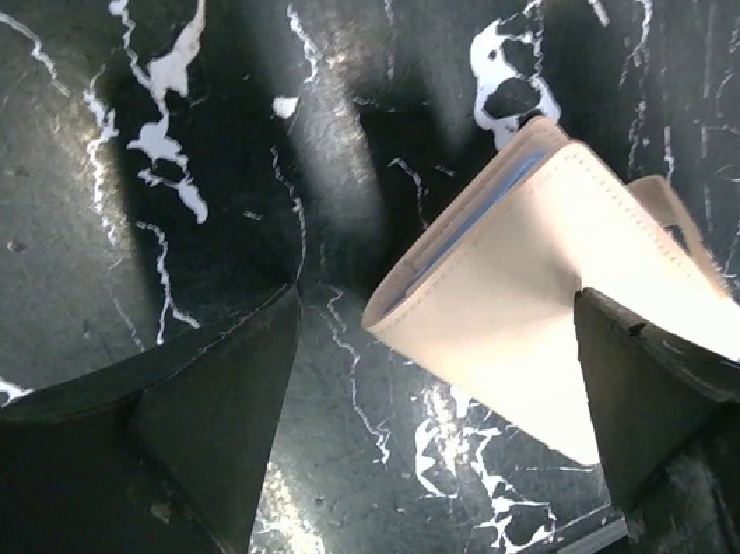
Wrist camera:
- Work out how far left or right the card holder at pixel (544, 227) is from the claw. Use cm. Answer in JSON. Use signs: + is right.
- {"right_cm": 2.9}
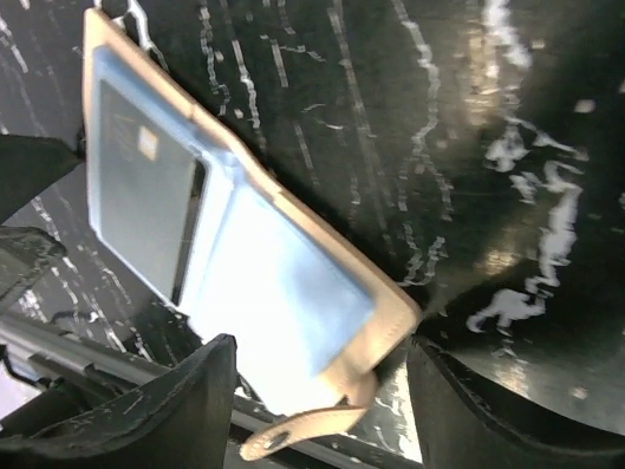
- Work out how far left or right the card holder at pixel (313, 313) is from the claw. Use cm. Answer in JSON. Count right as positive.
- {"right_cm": -0.4}
